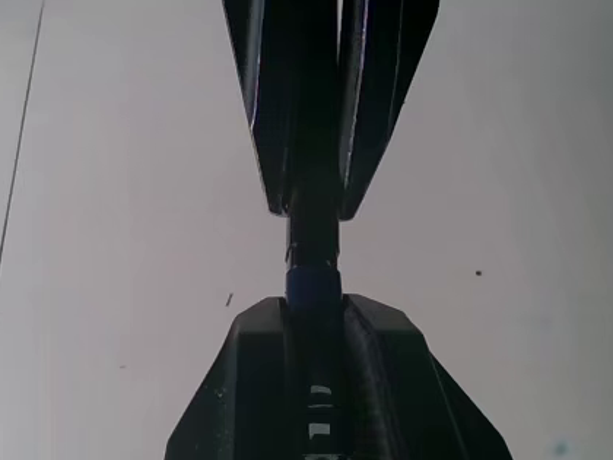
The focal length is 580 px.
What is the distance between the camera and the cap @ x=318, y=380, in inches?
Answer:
3.5 inches.
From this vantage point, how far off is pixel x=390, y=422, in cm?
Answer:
6.6 centimetres.
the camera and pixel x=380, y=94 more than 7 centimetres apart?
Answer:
Yes.
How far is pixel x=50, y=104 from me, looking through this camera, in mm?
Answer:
275 millimetres.
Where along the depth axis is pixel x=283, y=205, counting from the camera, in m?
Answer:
0.104 metres.
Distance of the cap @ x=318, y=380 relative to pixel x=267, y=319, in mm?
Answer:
13 millimetres.
